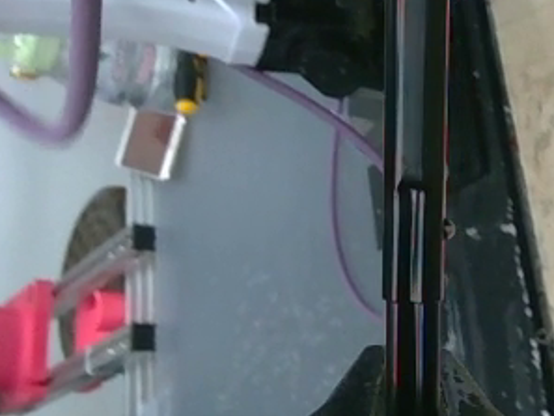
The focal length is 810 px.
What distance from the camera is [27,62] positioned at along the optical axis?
0.871 m

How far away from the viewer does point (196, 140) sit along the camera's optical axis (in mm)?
890

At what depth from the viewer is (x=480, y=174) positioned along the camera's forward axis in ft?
1.670

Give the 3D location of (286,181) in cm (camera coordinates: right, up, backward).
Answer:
(1.0, 2.3, -71.7)

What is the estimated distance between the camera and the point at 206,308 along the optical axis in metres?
0.816

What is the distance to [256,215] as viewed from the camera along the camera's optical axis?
75.4 cm

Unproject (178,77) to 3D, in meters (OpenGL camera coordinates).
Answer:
(-0.098, 0.135, -0.853)

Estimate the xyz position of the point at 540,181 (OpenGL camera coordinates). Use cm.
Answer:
(15.8, 1.5, -47.0)

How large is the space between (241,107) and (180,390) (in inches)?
11.26

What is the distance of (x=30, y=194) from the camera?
285.1cm

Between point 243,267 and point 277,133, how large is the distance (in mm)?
126

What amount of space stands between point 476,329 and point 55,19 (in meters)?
0.304

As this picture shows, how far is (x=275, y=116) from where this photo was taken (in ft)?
2.444

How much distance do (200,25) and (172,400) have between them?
492 mm

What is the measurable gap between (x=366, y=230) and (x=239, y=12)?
213 mm

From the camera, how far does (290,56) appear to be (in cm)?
48.6

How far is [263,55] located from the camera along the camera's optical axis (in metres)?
0.486
